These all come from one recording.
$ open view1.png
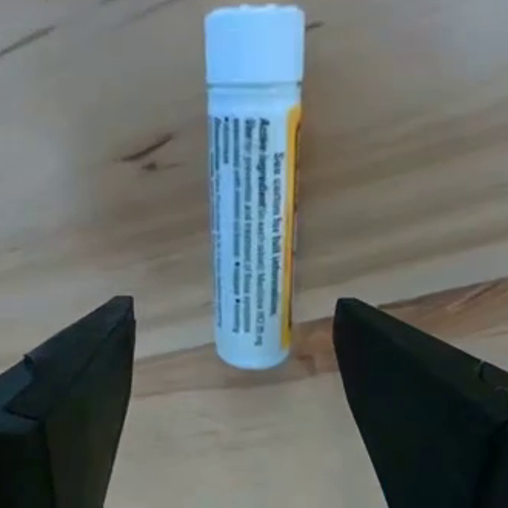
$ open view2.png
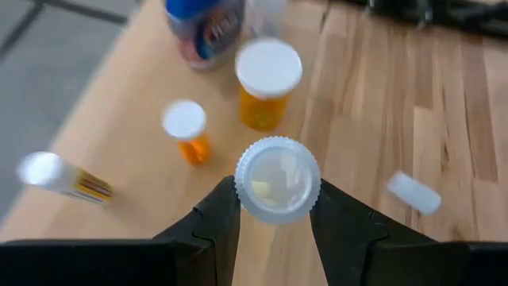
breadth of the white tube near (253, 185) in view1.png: 1.7 centimeters
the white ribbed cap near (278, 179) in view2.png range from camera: 9.3 centimeters
